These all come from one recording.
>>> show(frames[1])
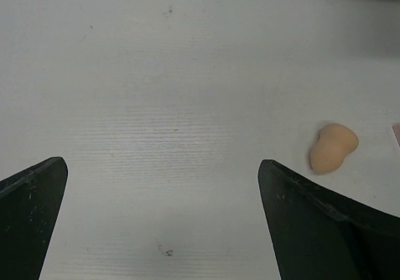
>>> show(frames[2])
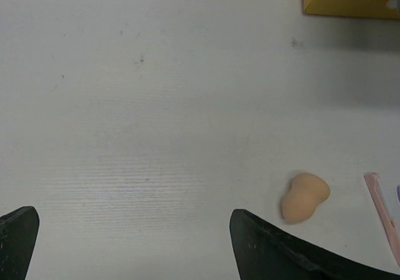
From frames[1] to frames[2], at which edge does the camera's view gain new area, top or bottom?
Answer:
Top
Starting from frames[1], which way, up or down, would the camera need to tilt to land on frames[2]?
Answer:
Up
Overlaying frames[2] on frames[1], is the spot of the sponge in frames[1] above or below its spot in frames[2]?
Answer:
Above
